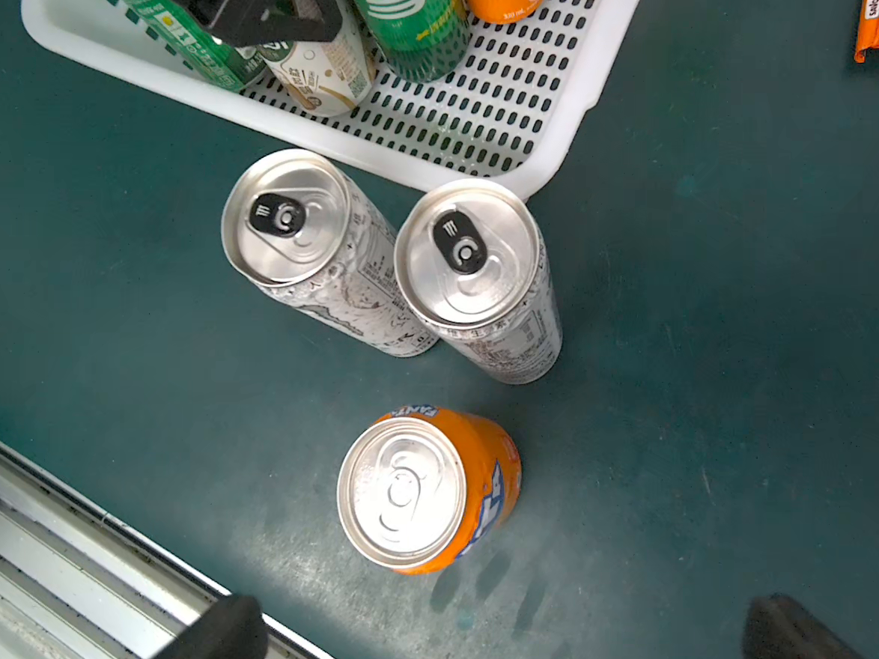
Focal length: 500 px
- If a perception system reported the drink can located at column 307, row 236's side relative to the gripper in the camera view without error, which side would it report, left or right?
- Left
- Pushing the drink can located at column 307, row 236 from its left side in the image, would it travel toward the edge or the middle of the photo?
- The middle
